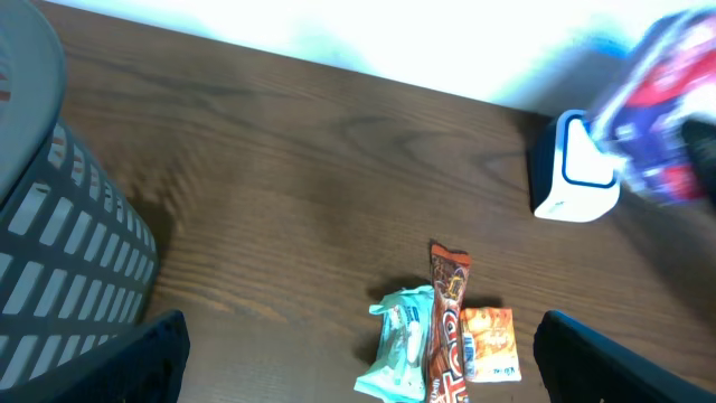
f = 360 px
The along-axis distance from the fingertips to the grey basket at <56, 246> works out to 3.9 inches.
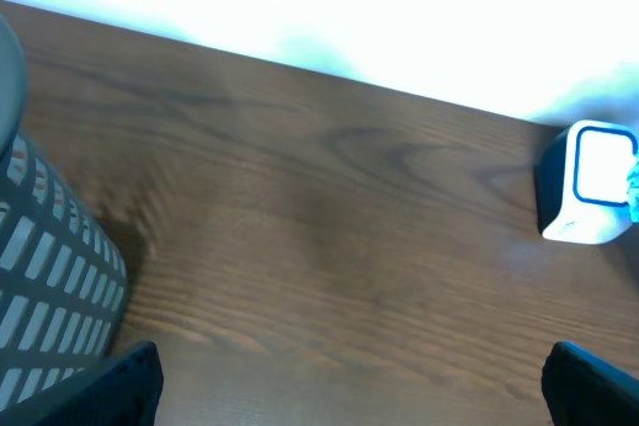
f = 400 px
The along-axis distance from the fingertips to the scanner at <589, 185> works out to 13.1 inches.
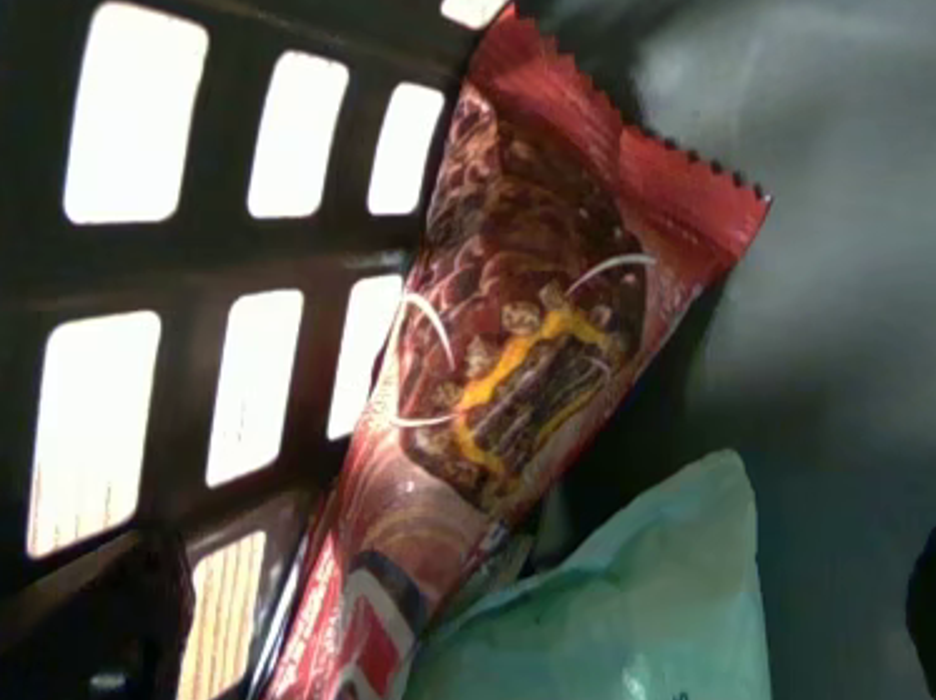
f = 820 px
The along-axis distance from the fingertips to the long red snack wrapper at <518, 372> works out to 1.5 inches.
